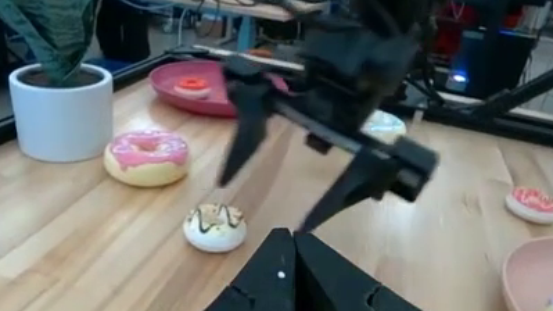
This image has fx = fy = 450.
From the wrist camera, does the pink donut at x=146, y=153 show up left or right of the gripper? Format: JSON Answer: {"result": "left"}
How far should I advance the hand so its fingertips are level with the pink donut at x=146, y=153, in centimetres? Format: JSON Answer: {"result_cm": 30.3}
